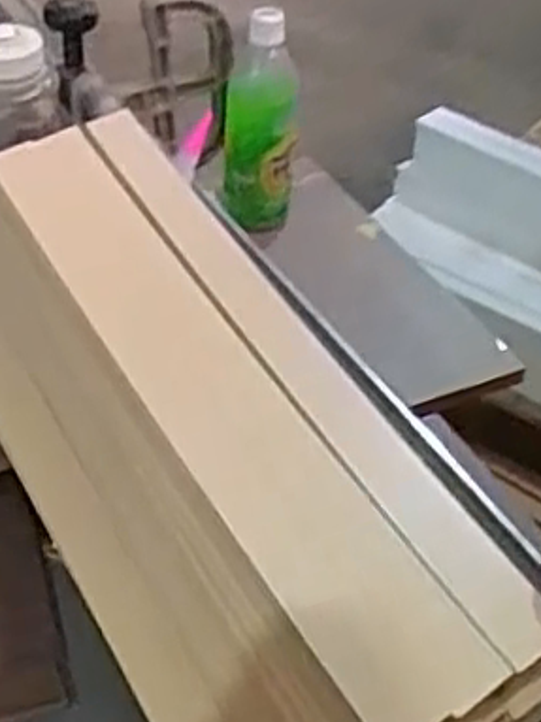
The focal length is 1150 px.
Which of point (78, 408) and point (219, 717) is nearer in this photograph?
point (219, 717)

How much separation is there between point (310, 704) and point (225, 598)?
9.7 cm

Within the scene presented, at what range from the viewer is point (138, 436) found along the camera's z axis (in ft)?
2.503

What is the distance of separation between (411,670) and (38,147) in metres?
0.560

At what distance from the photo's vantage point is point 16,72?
973mm

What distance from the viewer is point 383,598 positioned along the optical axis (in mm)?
574

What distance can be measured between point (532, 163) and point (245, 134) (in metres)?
1.100

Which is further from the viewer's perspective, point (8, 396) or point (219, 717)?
point (8, 396)

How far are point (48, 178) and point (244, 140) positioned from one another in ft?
0.617

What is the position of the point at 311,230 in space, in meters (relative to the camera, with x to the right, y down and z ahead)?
(0.044, -0.140, 1.257)

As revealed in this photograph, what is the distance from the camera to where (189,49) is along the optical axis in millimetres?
1038

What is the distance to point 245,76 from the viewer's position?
1.053 metres

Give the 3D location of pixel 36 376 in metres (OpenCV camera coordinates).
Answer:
(-0.181, 0.012, 0.880)

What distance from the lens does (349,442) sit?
0.697m

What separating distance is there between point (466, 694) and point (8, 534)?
0.400 metres

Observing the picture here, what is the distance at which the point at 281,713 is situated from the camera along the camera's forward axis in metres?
0.591

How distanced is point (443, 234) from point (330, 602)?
1.591 m

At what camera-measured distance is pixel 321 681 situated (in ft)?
1.864

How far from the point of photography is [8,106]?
1005mm

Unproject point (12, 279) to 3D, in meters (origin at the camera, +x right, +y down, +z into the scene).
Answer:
(-0.210, -0.065, 0.928)
